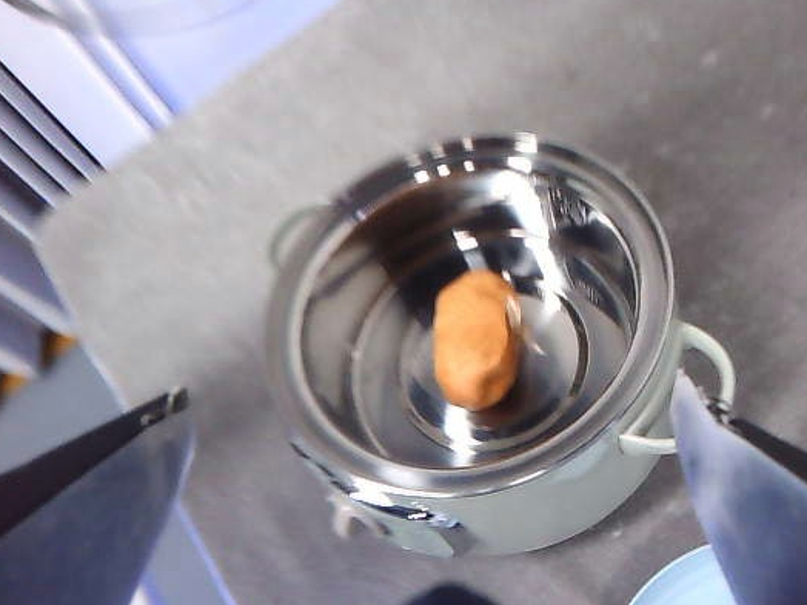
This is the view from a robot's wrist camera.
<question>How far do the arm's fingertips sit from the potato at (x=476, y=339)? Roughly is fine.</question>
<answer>Right now, the potato at (x=476, y=339) is 288mm from the gripper tips.</answer>
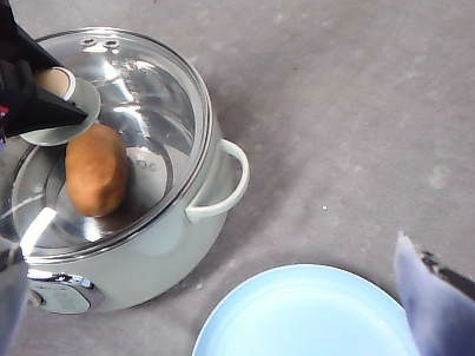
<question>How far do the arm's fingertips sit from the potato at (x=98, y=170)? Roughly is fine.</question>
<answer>Right now, the potato at (x=98, y=170) is 360mm from the gripper tips.</answer>
